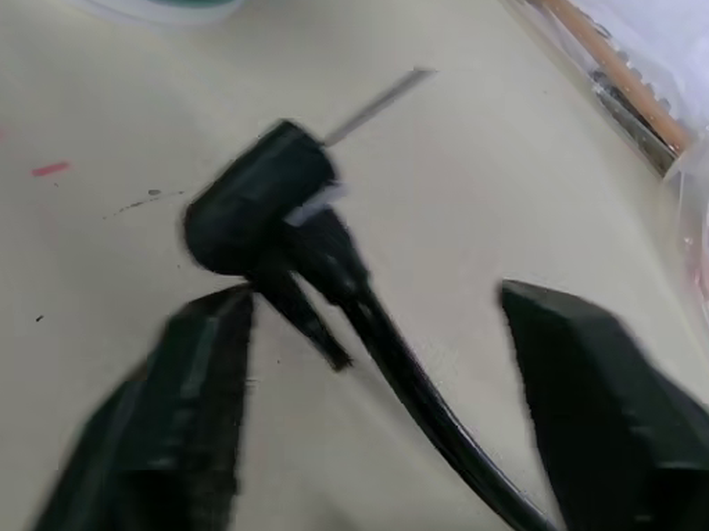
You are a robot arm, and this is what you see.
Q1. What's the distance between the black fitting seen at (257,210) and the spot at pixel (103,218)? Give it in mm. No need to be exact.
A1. 60 mm

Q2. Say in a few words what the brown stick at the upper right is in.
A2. a clear plastic bag

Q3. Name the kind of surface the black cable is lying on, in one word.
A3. table

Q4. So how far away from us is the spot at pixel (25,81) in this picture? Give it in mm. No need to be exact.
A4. 148 mm

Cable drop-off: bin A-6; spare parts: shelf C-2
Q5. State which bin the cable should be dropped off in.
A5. The cable should go in bin A-6.

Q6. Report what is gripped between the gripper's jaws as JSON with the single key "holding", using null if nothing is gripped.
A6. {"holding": null}

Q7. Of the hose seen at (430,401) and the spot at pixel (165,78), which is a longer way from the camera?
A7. the spot at pixel (165,78)

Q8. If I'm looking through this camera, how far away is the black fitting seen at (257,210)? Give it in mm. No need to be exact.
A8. 104 mm

